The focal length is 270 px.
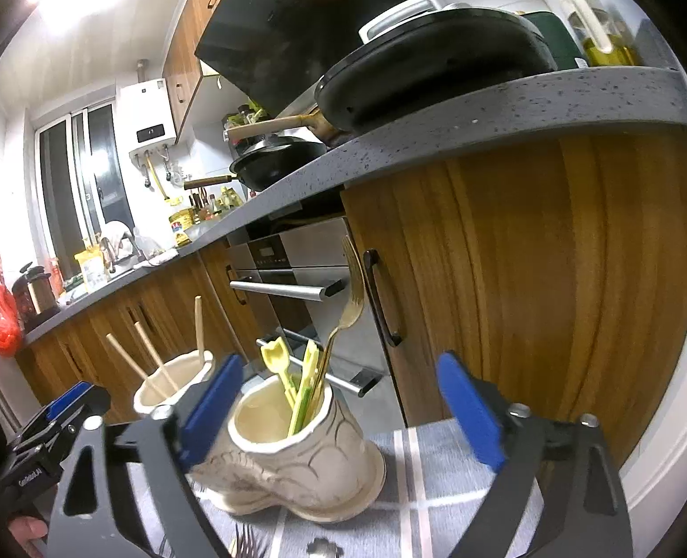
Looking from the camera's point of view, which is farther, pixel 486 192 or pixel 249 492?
pixel 486 192

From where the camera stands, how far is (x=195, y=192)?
4.844ft

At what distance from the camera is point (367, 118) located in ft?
0.84

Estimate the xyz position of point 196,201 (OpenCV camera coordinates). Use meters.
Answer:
(-0.911, -0.488, 1.472)

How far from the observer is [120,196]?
137.7 centimetres

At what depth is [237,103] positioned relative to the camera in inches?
50.05

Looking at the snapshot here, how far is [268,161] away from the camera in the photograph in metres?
0.87

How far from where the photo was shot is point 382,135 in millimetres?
249

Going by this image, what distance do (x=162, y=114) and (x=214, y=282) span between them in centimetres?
126.1

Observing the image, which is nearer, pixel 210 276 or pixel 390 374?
pixel 390 374

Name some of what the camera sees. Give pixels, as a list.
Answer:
- gold fork [351,314]

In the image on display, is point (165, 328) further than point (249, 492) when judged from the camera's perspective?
Yes

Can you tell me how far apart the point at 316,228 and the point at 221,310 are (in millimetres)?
1036

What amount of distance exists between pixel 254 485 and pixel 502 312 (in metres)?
0.29

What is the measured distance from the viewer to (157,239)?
4.683 ft

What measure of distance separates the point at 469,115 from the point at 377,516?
1.123 feet

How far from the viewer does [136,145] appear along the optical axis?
1193 millimetres

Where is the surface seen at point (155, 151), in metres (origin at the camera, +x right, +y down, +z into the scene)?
(-1.266, -0.876, 1.374)
